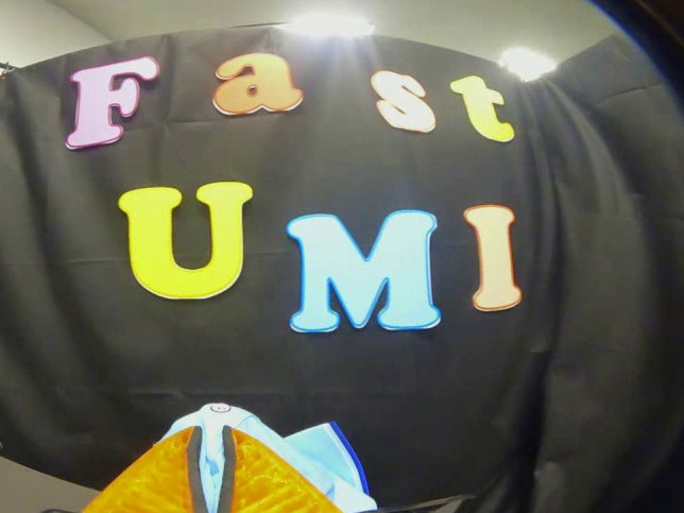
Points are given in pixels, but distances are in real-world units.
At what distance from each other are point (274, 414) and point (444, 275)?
1.854 ft

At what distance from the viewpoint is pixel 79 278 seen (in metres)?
0.636

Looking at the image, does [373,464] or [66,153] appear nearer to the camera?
[66,153]

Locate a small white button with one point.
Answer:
(219,407)

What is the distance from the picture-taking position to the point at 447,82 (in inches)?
32.55

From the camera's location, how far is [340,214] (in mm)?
781

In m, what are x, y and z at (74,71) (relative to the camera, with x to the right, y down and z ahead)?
(-0.705, -0.681, 0.638)

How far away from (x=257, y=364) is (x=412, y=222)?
0.529 m

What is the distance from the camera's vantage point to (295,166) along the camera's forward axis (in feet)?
2.551

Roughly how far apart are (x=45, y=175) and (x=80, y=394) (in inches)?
26.91

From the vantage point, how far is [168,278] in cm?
71.9

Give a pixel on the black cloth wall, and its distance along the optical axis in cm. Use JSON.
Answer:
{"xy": [64, 318], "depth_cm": 62.1}

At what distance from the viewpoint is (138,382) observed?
2.212 feet

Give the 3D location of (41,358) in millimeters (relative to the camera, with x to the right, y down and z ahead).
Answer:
(-728, 297, 572)

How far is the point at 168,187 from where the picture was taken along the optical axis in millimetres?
725

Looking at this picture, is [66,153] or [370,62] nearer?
[66,153]

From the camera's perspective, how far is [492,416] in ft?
2.746

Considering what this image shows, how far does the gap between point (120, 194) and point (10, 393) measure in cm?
71.6
